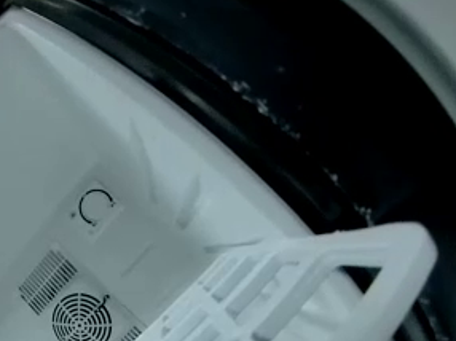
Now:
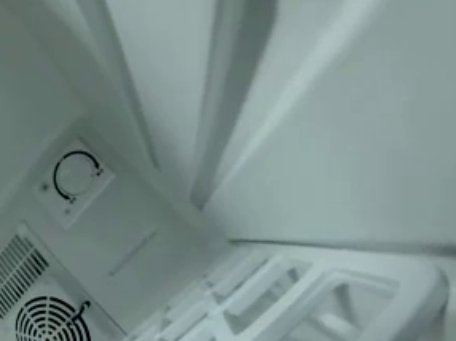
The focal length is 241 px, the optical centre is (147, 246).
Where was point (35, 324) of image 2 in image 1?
[70, 314]
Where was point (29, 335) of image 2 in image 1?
[64, 323]
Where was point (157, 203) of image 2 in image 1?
[154, 224]
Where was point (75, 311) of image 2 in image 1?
[100, 302]
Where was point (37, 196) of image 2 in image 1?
[66, 222]
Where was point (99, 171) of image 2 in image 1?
[113, 203]
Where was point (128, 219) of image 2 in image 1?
[134, 236]
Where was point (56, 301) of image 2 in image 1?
[85, 296]
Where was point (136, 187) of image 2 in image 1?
[139, 214]
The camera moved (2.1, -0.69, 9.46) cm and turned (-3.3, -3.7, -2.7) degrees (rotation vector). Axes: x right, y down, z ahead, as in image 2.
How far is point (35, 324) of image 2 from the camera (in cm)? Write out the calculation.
Match in image 1: (70, 314)
Lens distortion: too large to triangulate
Estimated depth ≈ 21.1 cm
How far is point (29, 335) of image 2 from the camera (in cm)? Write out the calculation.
Match in image 1: (64, 323)
Lens distortion: too large to triangulate
Estimated depth ≈ 21.2 cm
